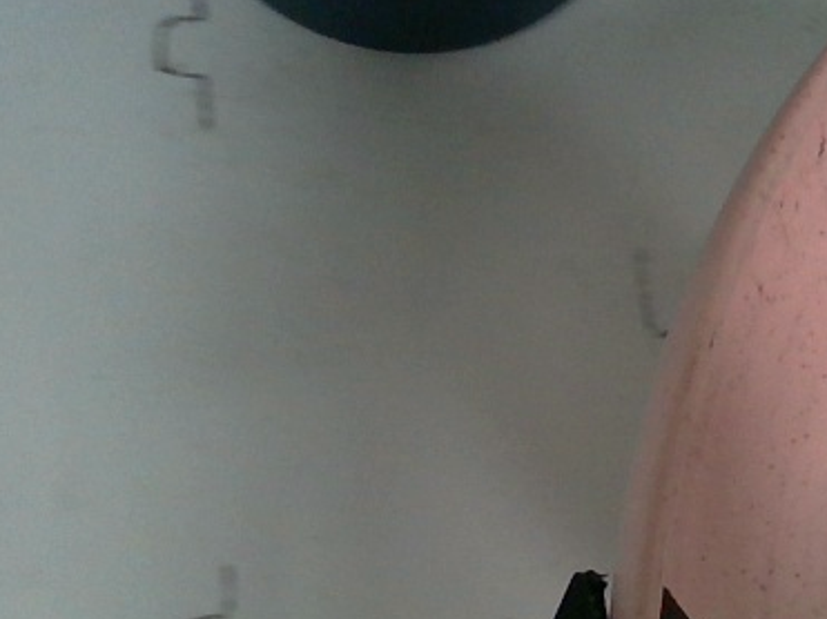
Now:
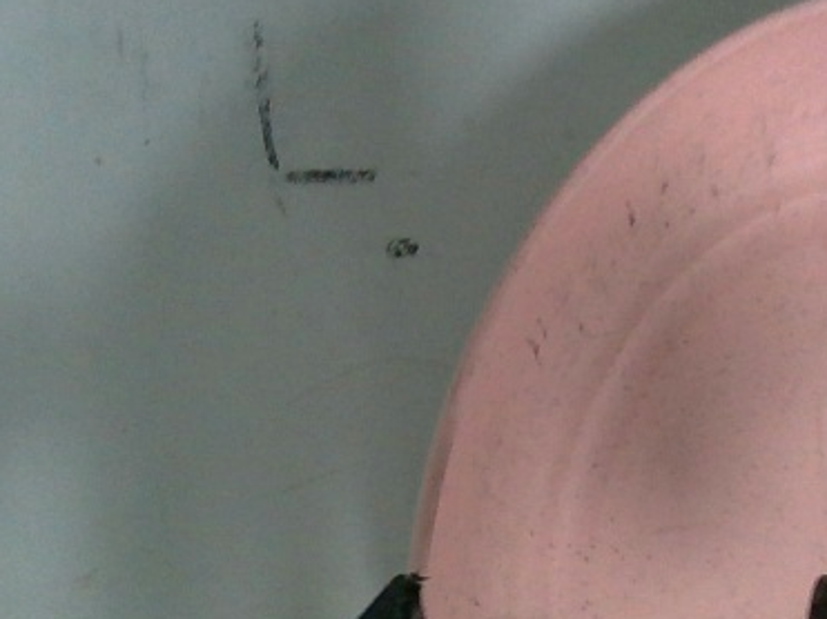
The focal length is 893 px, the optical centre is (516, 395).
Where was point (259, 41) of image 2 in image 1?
[639, 263]
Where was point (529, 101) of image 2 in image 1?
hidden
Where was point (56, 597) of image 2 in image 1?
[536, 576]
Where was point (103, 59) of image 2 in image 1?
[558, 276]
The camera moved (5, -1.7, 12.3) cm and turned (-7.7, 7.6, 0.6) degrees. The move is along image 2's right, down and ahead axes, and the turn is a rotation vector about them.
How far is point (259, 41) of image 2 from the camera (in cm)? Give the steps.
Match in image 1: (639, 263)
Lens distortion: small
With the camera's turn undone = (639, 263) rotated by (7.7, -7.6, -0.6) degrees = (519, 138)
Shift in x = 519 - 259 = 260 px
Pixels from centre = 519 - 516 = 3 px
Depth = (focal length * move right - pixels from centre * move ahead) / shift = (893 * 5 - 3 * 12.3) / 260 = (4465 - 36.9) / 260 = 4428.1 / 260 = 17.0 cm
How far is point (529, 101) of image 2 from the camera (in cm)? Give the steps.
Match in image 1: hidden, so can't triangulate
Depth by eye: about 18.1 cm
